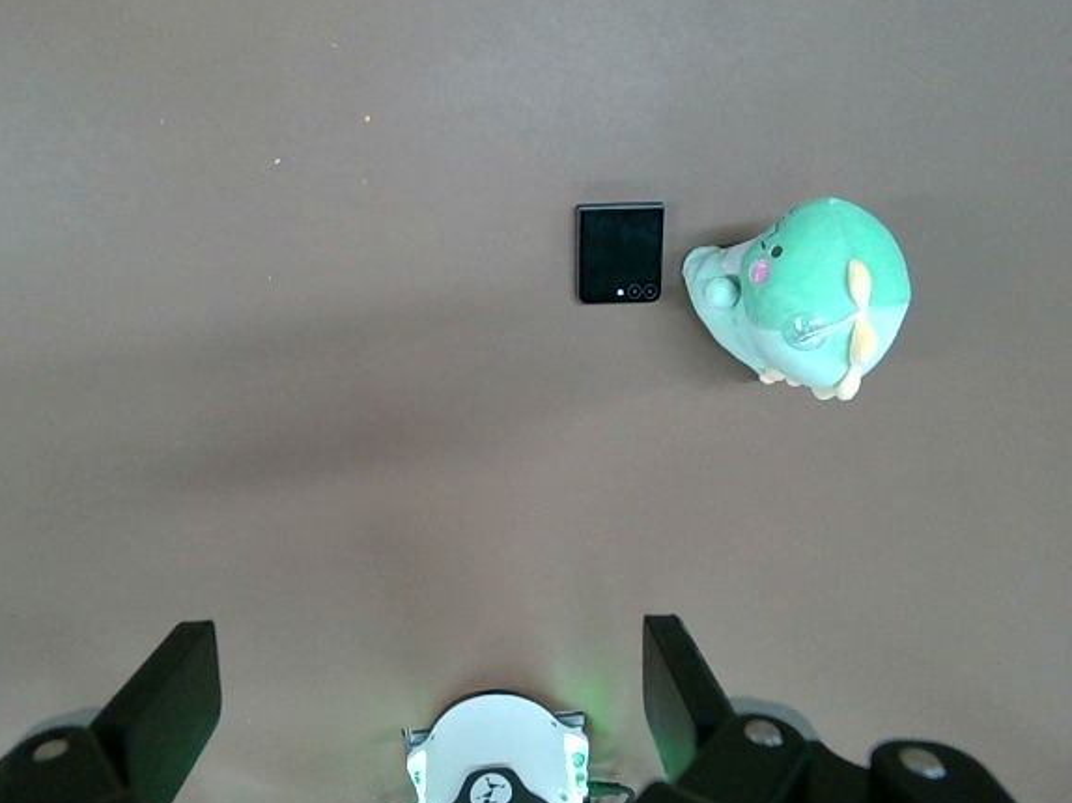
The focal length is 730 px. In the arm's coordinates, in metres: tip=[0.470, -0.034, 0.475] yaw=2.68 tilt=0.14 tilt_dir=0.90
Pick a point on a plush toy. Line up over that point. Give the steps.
Plush toy: at (804, 301)
Spot straight below the gripper: (476, 301)
Gap right in the image: about 0.209 m
Gap up in the image: about 0.024 m
Image right, in the arm's axes = (cos(yaw), sin(yaw)) = (cos(2.68), sin(2.68)) = (-0.895, 0.445)
Image up, in the arm's axes = (-sin(yaw), cos(yaw)) = (-0.445, -0.895)
Move = gap right * image right + gap up * image up = 0.209 * (-0.895, 0.445) + 0.024 * (-0.445, -0.895) = (-0.198, 0.072) m
New position = tip + move = (0.470, -0.034) + (-0.198, 0.072) = (0.272, 0.038) m
Length of the move = sqrt((-0.198)^2 + 0.072^2) = 0.211 m
Lined up to begin with (within 0.02 m)? 0.211 >= 0.02, so no
